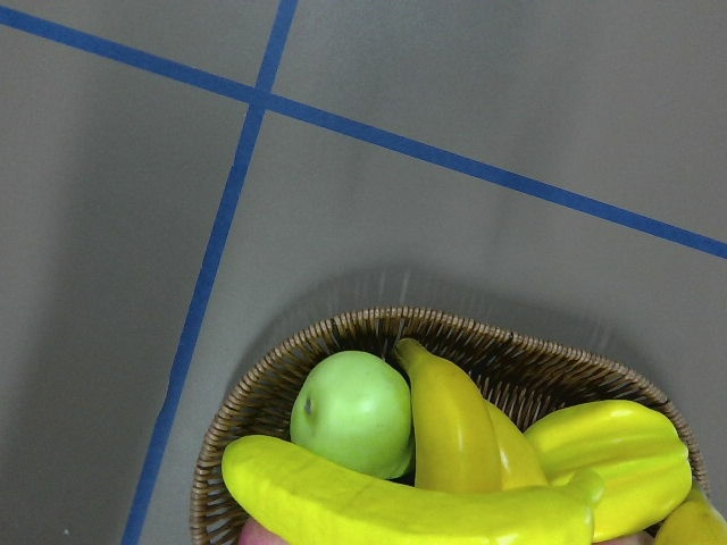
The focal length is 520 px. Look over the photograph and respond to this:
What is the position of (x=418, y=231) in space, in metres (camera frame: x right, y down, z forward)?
(0.035, -0.025, 0.335)

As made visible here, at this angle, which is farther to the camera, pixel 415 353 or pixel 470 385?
pixel 415 353

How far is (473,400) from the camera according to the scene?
0.850 ft

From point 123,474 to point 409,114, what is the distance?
0.29 metres

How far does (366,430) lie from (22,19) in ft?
1.00

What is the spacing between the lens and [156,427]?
0.33 m

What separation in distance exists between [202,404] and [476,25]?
0.966ft

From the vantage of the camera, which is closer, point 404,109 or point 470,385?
point 470,385

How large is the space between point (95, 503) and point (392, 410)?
0.21 metres

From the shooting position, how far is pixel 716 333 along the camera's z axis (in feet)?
1.18

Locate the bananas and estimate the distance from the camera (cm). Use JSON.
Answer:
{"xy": [397, 500], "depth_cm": 22.2}

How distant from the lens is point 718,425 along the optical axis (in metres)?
0.36

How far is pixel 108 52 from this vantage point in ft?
1.02

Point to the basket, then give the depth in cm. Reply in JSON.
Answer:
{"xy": [329, 340], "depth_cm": 30.1}

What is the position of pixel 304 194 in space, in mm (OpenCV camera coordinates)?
(-37, -47, 326)

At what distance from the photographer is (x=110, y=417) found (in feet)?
1.06

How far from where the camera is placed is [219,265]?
325 mm

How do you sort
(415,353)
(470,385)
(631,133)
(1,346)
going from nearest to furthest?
(470,385) < (415,353) < (1,346) < (631,133)

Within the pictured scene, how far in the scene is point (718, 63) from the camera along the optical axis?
0.35 metres
